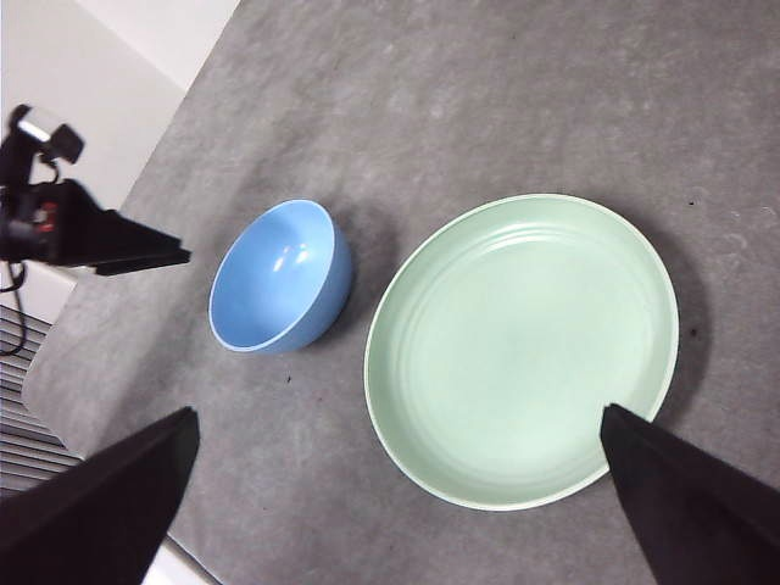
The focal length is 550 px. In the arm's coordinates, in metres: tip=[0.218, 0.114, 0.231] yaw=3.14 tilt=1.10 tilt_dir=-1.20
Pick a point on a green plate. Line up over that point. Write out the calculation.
Green plate: at (529, 317)
Going straight down, the gripper lands at: (652, 559)
Error right in the image ≈ -0.036 m
Error up in the image ≈ 0.140 m
Image right, in the arm's axes = (cos(yaw), sin(yaw)) = (cos(3.14), sin(3.14)) = (-1.000, 0.002)
Image up, in the arm's axes = (-sin(yaw), cos(yaw)) = (-0.002, -1.000)
Move = error right · image right + error up · image up = -0.036 · (-1.000, 0.002) + 0.140 · (-0.002, -1.000) = (0.036, -0.140) m
New position = tip + move = (0.218, 0.114) + (0.036, -0.140) = (0.254, -0.026) m
Length of the move = √(0.036² + (-0.140)²) = 0.145 m
Lined up to begin with (within 0.02 m)? 0.145 ≥ 0.02, so no
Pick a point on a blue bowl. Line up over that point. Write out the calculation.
Blue bowl: at (280, 289)
Going straight down, the gripper lands at: (652, 559)
Error right in the image ≈ -0.254 m
Error up in the image ≈ 0.238 m
Image right, in the arm's axes = (cos(yaw), sin(yaw)) = (cos(3.14), sin(3.14)) = (-1.000, 0.002)
Image up, in the arm's axes = (-sin(yaw), cos(yaw)) = (-0.002, -1.000)
Move = error right · image right + error up · image up = -0.254 · (-1.000, 0.002) + 0.238 · (-0.002, -1.000) = (0.254, -0.239) m
New position = tip + move = (0.218, 0.114) + (0.254, -0.239) = (0.472, -0.125) m
Length of the move = √(0.254² + (-0.239)²) = 0.349 m
Lined up to begin with (within 0.02 m)? 0.349 ≥ 0.02, so no
